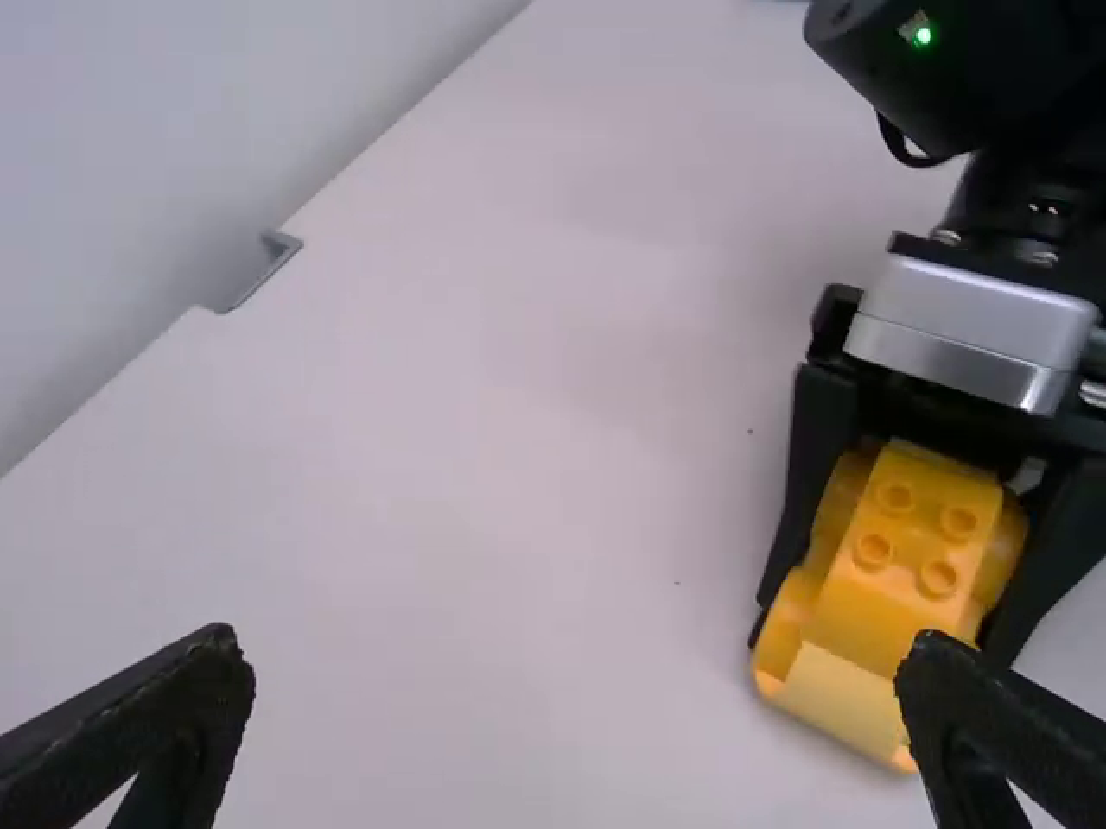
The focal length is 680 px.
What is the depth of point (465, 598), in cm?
25.4
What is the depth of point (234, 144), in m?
0.404
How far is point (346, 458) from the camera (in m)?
0.304
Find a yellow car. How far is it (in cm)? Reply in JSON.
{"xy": [899, 562], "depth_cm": 18.6}
